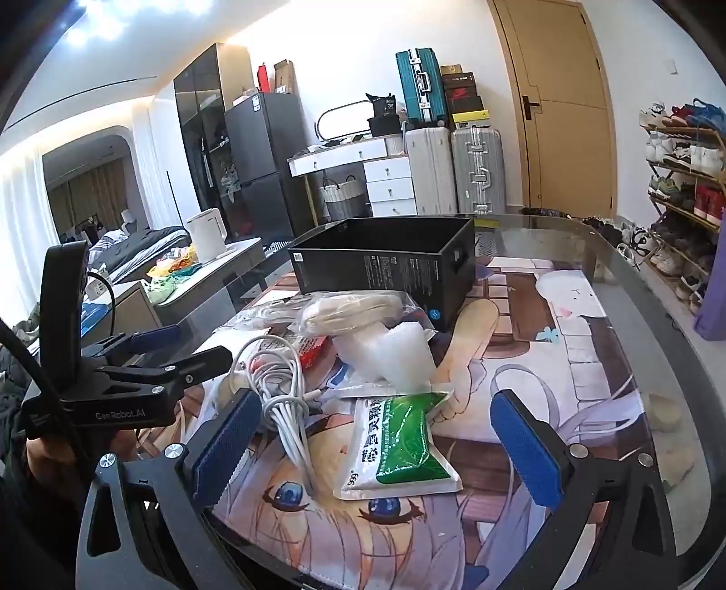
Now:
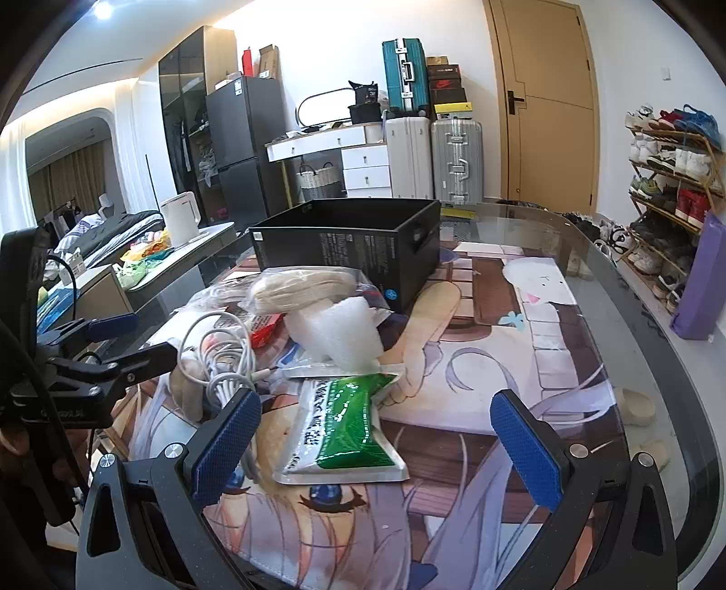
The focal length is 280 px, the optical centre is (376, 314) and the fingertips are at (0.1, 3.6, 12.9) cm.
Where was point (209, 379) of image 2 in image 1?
[263, 401]
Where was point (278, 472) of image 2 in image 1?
[338, 489]
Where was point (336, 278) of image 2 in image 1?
[385, 301]
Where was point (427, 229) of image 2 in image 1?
[465, 248]
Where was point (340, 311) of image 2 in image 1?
[396, 335]
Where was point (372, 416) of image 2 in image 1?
[427, 433]
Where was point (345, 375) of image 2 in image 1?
[398, 394]
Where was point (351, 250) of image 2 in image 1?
[395, 272]
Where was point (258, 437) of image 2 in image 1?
[312, 455]
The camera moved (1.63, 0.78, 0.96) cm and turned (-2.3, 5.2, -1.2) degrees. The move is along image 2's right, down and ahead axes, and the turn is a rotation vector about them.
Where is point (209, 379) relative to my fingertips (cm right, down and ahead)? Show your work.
In image 1: (263, 401)
Lens distortion: too large to triangulate
Estimated depth ≈ 15.0 cm
Right of the camera ≈ -10.5 cm
Down from the camera ≈ 4.1 cm
Offset = (right, down, depth) − fingertips = (-10.5, 4.1, 15.0) − (0.1, 3.6, 12.9) = (-10.6, 0.5, 2.1) cm
Is that point where the fingertips would close? no
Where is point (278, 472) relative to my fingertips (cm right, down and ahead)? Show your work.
In image 1: (338, 489)
Lens distortion: too large to triangulate
Estimated depth ≈ 12.8 cm
Right of the camera ≈ -5.4 cm
Down from the camera ≈ 8.6 cm
Offset = (right, down, depth) − fingertips = (-5.4, 8.6, 12.8) − (0.1, 3.6, 12.9) = (-5.5, 5.0, -0.1) cm
Is that point where the fingertips would close? no
